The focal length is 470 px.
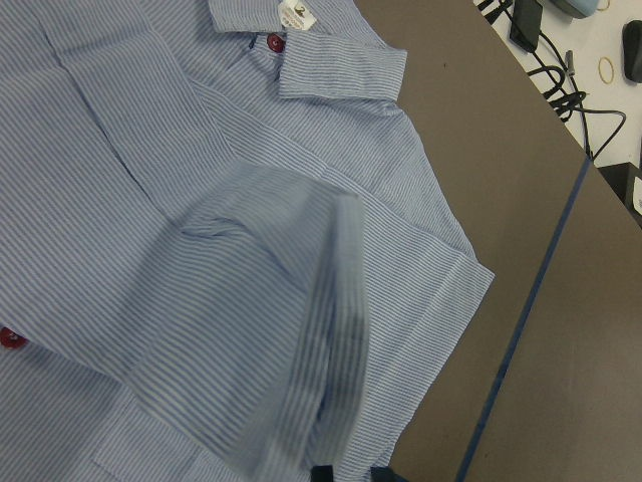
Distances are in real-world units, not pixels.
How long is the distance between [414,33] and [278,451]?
349 mm

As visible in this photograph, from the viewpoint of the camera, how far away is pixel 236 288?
0.24 metres

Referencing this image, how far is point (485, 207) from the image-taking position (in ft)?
1.43

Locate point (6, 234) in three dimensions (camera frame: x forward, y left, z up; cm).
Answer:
(23.4, 15.8, 0.5)

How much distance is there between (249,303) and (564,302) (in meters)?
0.39

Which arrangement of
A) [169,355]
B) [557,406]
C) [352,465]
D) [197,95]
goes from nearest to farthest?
[169,355]
[197,95]
[352,465]
[557,406]

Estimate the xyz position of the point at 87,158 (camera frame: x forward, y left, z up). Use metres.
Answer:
(0.256, 0.128, 0.047)

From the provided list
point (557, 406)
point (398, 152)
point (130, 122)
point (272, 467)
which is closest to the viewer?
point (272, 467)

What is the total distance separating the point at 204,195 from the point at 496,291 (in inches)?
11.37

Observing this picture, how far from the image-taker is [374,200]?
364 millimetres

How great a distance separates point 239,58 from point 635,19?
0.88 metres

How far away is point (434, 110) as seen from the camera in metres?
0.41

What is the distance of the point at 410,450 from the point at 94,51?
0.36 m

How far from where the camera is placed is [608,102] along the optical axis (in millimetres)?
783

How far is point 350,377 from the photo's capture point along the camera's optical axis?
193 millimetres

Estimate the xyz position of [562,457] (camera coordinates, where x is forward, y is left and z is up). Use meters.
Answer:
(0.483, -0.250, -0.222)

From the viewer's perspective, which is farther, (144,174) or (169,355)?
(144,174)

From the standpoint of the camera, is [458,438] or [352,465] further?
[458,438]

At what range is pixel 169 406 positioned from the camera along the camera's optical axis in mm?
223

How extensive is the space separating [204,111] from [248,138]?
3.2 cm

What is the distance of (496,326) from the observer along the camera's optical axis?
43.6cm

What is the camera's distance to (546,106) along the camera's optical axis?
497 millimetres

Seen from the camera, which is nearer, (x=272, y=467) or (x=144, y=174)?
(x=272, y=467)
